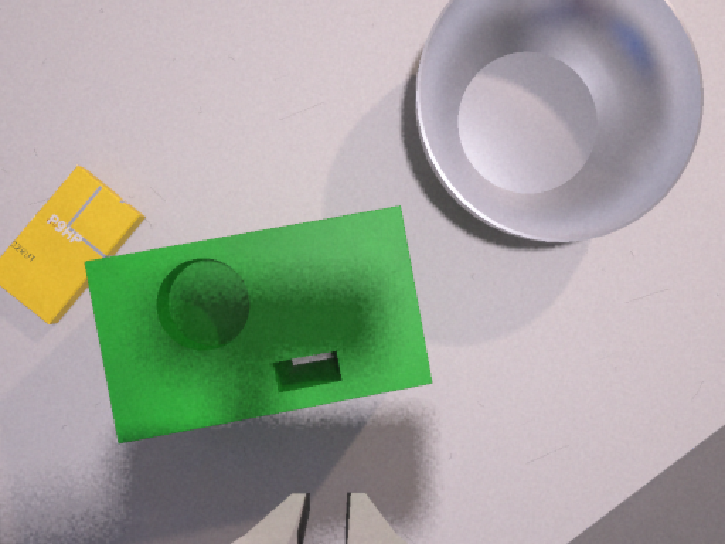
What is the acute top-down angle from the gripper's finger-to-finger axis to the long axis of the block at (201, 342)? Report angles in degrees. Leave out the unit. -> 10
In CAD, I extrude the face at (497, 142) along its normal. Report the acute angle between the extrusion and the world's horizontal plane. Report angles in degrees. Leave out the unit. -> 90
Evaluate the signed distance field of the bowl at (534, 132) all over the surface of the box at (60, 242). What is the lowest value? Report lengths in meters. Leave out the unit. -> 0.156
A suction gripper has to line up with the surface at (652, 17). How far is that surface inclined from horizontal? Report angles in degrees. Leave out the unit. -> 77
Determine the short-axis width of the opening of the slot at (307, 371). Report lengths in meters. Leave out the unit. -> 0.014
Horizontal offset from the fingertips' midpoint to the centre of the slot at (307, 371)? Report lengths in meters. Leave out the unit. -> 0.025
